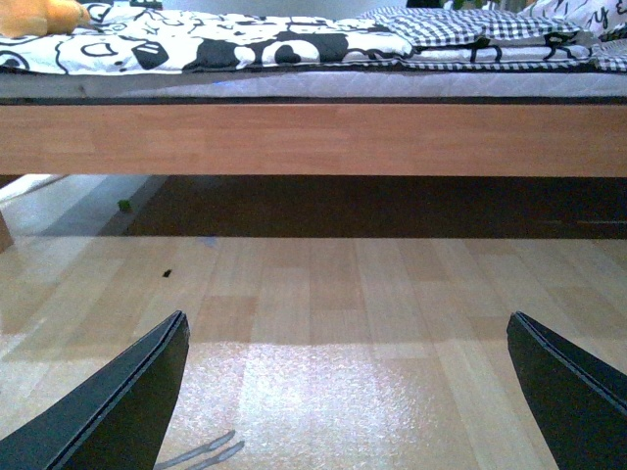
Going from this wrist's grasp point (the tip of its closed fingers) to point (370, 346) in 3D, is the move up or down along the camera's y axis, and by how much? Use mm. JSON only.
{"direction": "down", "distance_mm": 200}

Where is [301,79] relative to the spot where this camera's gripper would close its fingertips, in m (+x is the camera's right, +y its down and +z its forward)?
(-0.036, -0.372, 0.751)

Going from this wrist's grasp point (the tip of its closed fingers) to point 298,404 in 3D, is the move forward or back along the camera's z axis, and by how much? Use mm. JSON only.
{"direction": "forward", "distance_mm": 582}

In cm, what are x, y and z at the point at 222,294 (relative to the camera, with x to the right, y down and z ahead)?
(-22.2, 13.4, 95.1)

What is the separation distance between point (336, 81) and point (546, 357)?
85.4cm

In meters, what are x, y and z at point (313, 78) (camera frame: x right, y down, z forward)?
(-0.002, -0.351, 0.850)

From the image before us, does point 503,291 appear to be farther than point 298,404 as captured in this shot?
Yes

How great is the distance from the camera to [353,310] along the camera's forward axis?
0.902 m

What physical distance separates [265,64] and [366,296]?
577 mm

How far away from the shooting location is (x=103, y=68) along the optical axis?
0.831m

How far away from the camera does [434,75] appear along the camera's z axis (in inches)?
33.57

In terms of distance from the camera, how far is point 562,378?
0.081 m

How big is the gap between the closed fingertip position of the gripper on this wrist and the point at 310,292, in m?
0.866

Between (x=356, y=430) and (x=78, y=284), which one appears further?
(x=78, y=284)

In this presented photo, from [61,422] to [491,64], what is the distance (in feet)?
3.295

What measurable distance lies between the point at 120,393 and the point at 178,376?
0.024 meters

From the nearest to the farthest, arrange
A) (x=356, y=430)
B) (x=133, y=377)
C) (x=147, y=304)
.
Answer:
(x=133, y=377)
(x=356, y=430)
(x=147, y=304)

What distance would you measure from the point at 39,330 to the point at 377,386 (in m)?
0.727

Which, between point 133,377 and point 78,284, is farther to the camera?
point 78,284

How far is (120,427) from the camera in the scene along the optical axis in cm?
7.2

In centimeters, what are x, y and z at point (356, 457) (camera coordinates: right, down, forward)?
(6.5, 33.7, 59.7)

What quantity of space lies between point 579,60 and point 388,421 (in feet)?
2.856

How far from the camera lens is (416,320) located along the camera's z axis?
34.33 inches

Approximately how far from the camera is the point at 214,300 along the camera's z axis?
3.061 feet

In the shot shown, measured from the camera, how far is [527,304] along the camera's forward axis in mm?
915

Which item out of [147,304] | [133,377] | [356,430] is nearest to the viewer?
[133,377]

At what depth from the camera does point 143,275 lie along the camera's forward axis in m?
1.011
